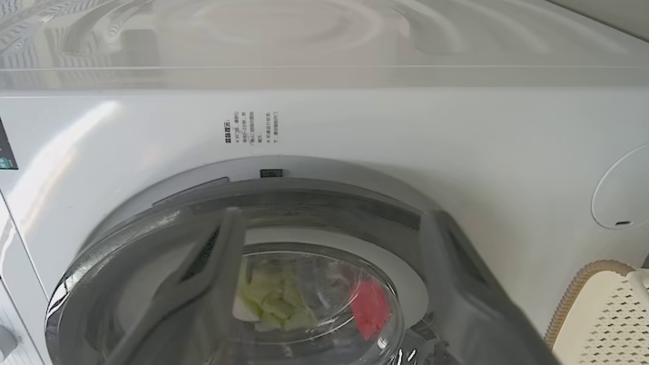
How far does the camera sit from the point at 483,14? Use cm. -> 54.1 cm
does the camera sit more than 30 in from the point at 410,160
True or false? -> False
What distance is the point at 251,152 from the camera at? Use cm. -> 37.1 cm
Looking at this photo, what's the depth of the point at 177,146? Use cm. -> 36.3 cm
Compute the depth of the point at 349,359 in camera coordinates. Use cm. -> 57.7 cm
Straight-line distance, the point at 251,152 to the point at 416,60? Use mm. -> 171 mm
